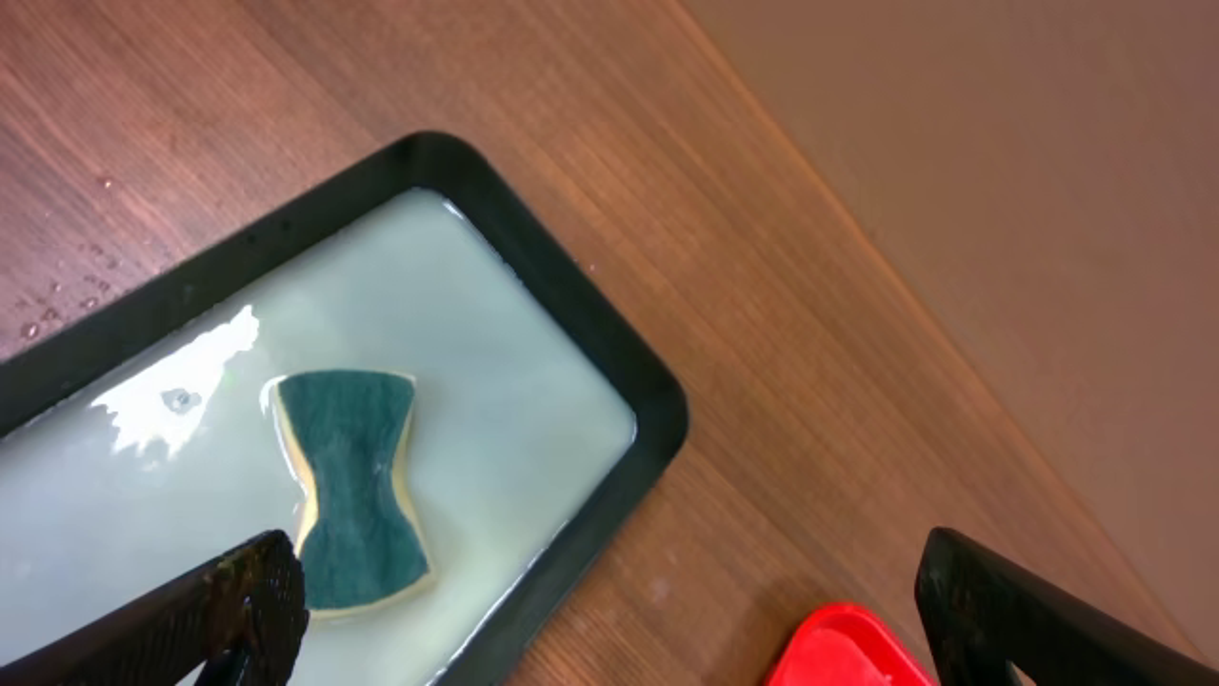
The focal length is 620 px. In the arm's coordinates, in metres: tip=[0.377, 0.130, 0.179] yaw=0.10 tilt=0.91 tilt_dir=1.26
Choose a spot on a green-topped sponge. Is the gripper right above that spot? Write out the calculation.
Green-topped sponge: pixel (339, 408)
Spot straight below the gripper: (411, 565)
Error right in the image ~ -0.033 m
Error up in the image ~ 0.056 m
Image right, in the arm's axes = (cos(yaw), sin(yaw)) = (cos(0.10), sin(0.10)) = (0.995, 0.100)
Image up, in the arm's axes = (-sin(yaw), cos(yaw)) = (-0.100, 0.995)
Move = error right * image right + error up * image up = -0.033 * (0.995, 0.100) + 0.056 * (-0.100, 0.995) = (-0.038, 0.052) m
Target = tip + move = (0.377, 0.130) + (-0.038, 0.052) = (0.339, 0.182) m
Distance to move = sqrt((-0.038)**2 + 0.052**2) = 0.064 m
Lined up (within 0.02 m)? 0.064 >= 0.02, so no
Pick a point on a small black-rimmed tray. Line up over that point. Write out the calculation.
Small black-rimmed tray: pixel (400, 275)
Spot straight below the gripper: (411, 565)
Error right in the image ~ -0.014 m
Error up in the image ~ 0.128 m
Image right, in the arm's axes = (cos(yaw), sin(yaw)) = (cos(0.10), sin(0.10)) = (0.995, 0.100)
Image up, in the arm's axes = (-sin(yaw), cos(yaw)) = (-0.100, 0.995)
Move = error right * image right + error up * image up = -0.014 * (0.995, 0.100) + 0.128 * (-0.100, 0.995) = (-0.027, 0.126) m
Target = tip + move = (0.377, 0.130) + (-0.027, 0.126) = (0.350, 0.256) m
Distance to move = sqrt((-0.027)**2 + 0.126**2) = 0.129 m
Lined up to begin with (within 0.02 m)? 0.129 >= 0.02, so no
